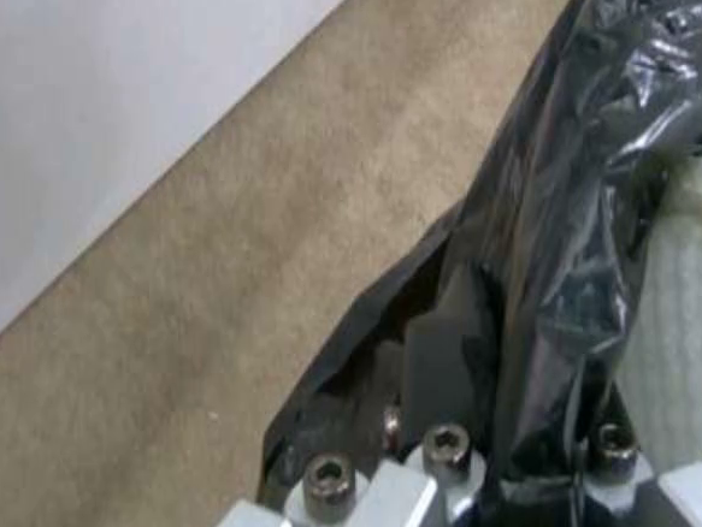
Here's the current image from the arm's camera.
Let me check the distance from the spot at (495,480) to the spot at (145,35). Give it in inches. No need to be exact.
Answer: 17 in.
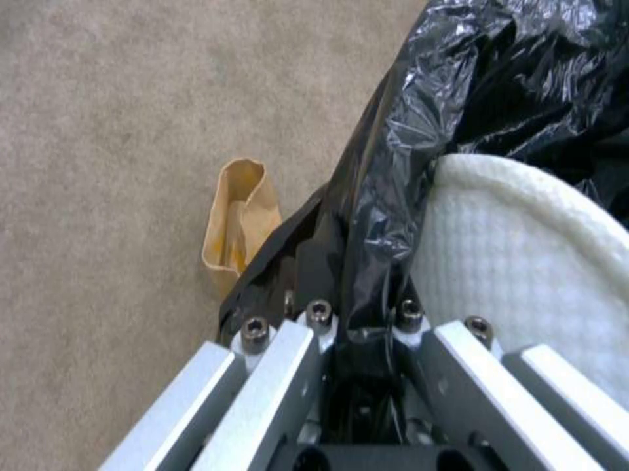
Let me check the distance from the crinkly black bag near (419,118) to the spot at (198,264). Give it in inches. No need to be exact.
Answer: 18 in.
